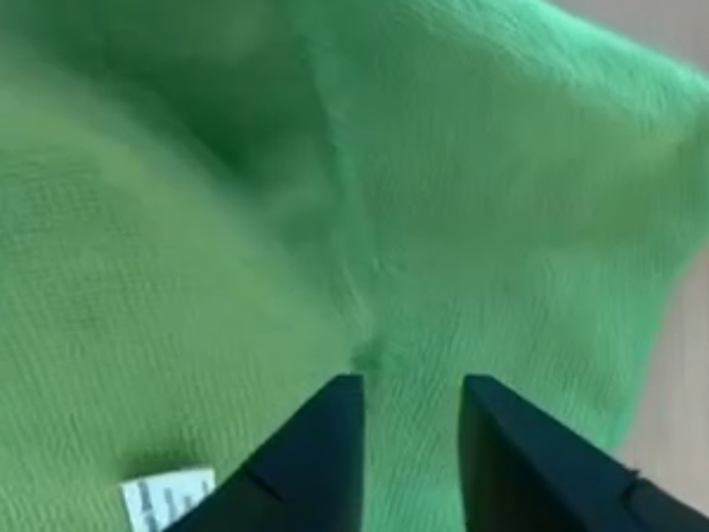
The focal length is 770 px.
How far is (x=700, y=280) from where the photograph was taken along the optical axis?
0.221 meters

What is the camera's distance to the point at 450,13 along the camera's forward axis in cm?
19.0

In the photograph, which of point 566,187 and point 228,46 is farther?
point 566,187

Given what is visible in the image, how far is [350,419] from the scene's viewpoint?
0.087 meters

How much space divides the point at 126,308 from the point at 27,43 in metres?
0.065

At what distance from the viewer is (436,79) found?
0.629 feet

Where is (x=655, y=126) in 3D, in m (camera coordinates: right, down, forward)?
(0.078, -0.036, 0.200)

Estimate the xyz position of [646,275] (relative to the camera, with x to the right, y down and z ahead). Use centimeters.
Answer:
(8.1, 0.3, 21.3)

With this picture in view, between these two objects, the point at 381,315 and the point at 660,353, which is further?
the point at 660,353

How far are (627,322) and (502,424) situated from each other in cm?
14.2

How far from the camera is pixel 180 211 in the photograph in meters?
0.181

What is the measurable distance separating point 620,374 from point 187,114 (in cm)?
13.6

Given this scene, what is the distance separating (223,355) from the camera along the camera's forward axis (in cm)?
19.0

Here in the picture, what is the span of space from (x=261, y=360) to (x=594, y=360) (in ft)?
0.302

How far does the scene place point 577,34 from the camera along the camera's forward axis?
0.644 feet

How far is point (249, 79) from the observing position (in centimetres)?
18.3

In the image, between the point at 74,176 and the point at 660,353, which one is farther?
the point at 660,353
